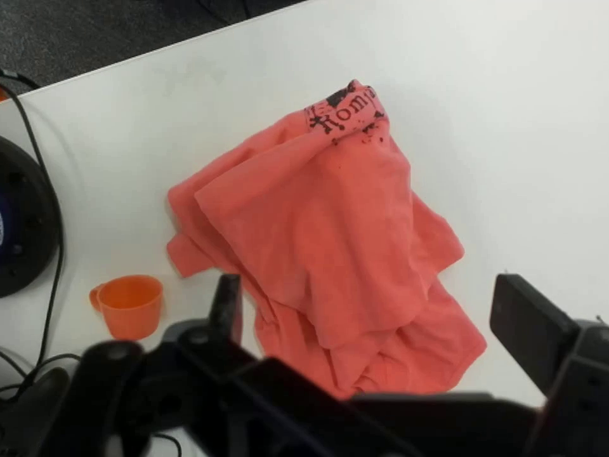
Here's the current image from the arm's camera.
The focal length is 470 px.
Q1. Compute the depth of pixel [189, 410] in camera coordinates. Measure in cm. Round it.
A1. about 11cm

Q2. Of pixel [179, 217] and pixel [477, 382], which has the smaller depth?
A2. pixel [179, 217]

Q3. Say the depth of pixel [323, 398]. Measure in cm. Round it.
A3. about 9cm

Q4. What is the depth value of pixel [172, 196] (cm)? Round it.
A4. about 42cm

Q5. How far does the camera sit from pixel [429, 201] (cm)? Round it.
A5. about 47cm

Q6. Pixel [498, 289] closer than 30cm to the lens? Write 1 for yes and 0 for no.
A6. 1

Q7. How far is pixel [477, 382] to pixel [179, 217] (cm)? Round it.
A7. about 36cm

